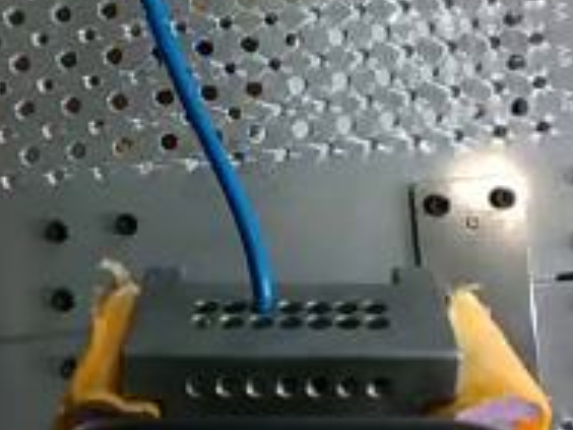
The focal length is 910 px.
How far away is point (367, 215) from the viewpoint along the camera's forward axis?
41.4 cm

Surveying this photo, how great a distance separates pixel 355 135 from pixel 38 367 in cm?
17.4

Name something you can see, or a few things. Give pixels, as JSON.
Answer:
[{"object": "blue cable", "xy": [172, 68]}, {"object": "connector", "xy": [291, 336]}]

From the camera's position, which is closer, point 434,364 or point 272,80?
point 434,364

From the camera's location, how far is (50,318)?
0.40 meters

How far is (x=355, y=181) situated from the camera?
41.3 cm

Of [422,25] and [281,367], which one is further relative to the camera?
[422,25]

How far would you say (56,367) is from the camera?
1.331 ft

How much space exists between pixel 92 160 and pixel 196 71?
0.06 meters

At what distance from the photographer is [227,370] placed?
0.10m

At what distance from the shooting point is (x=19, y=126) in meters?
0.40

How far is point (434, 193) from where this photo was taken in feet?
1.36

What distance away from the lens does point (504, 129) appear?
418 millimetres

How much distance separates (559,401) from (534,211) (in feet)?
0.29

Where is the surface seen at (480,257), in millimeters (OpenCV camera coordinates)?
(87, 19, 416)

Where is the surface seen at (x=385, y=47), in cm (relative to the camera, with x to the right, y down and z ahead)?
(4.4, -7.5, 41.0)

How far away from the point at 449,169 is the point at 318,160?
6.0cm
